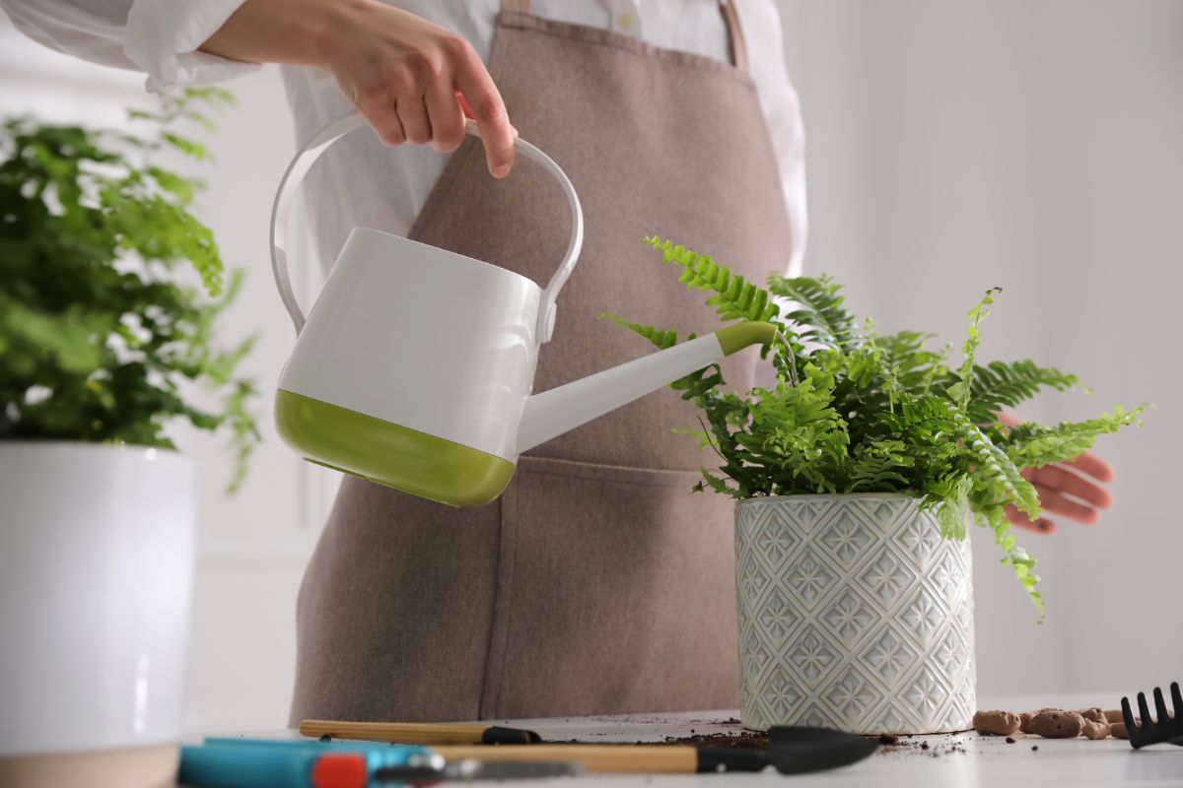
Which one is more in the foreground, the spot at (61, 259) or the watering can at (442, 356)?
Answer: The spot at (61, 259) is closest.
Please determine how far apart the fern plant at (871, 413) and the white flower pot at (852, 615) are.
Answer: I'd say 11.7 centimeters.
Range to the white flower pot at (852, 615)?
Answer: I'd say 87.6 centimeters.
